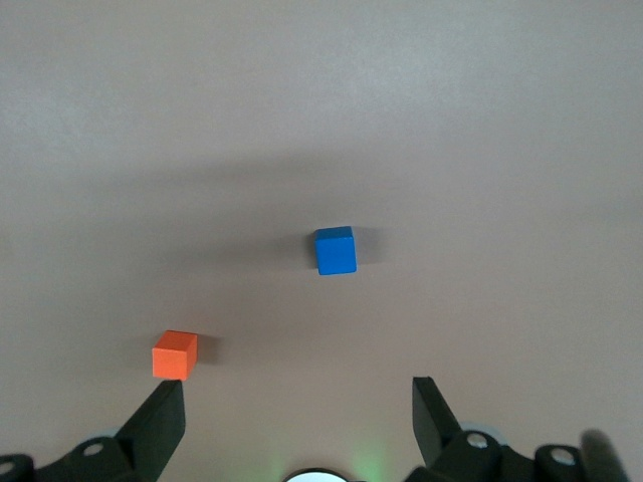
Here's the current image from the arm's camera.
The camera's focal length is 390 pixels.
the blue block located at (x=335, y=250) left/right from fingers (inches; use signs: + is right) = 1.1
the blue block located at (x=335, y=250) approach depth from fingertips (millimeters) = 335
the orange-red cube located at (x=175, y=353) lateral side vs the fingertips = left
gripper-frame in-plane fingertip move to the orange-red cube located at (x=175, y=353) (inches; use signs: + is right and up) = -7.8, -5.6
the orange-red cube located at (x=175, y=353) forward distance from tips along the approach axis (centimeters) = 37.4
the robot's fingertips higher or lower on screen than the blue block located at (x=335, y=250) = lower
